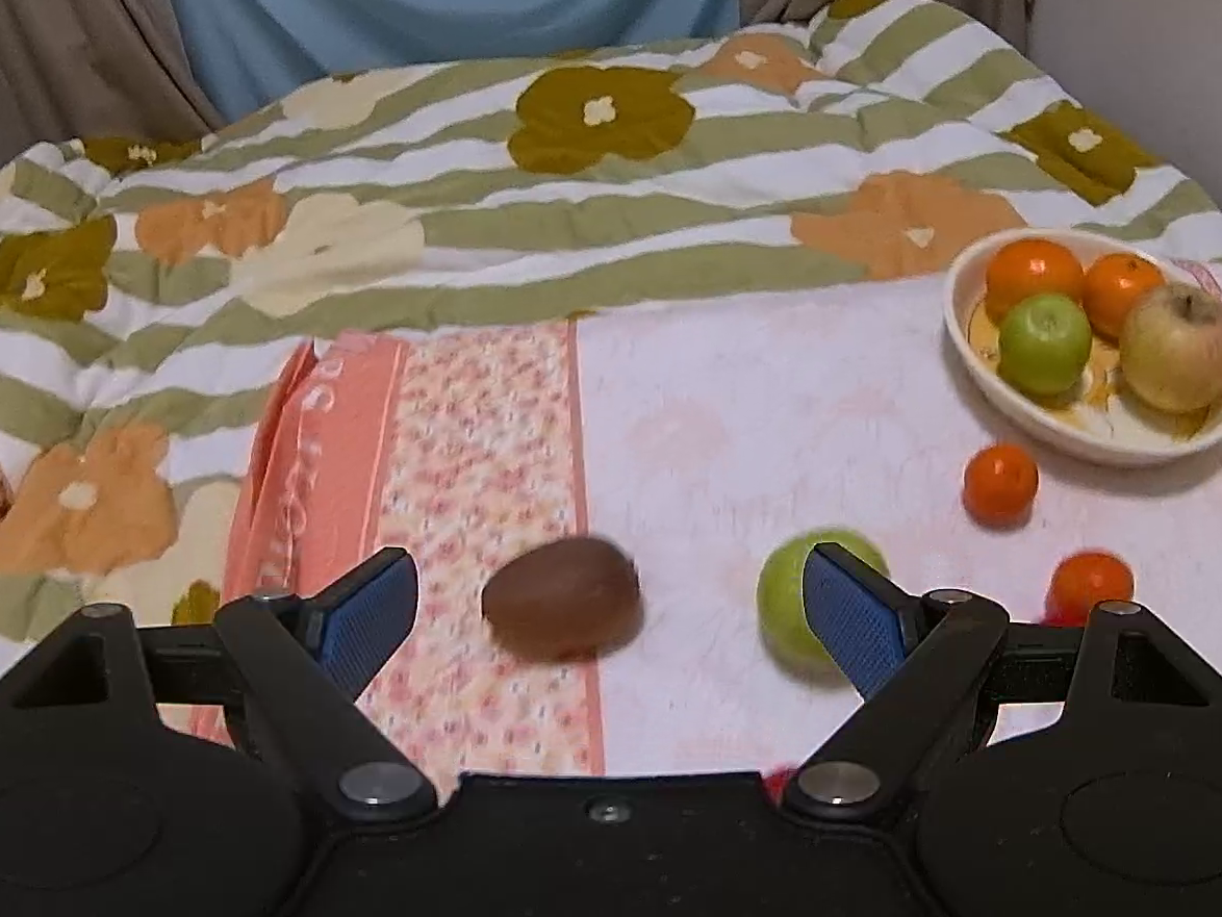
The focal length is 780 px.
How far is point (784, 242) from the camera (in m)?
0.82
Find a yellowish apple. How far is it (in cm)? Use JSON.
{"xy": [1180, 347], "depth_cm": 32.1}
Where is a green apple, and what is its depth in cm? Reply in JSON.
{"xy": [1044, 344], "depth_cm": 35.9}
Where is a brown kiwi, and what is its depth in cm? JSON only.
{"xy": [563, 594], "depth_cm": 30.6}
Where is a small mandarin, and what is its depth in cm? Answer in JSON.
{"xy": [999, 483], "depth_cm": 32.3}
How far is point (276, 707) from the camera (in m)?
0.07
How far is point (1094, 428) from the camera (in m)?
0.36
